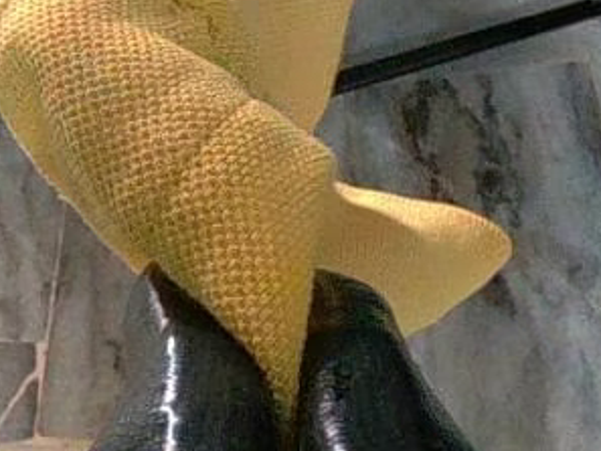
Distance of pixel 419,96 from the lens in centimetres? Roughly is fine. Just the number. 95
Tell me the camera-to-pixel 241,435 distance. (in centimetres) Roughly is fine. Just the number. 6
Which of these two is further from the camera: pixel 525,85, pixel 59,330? pixel 525,85
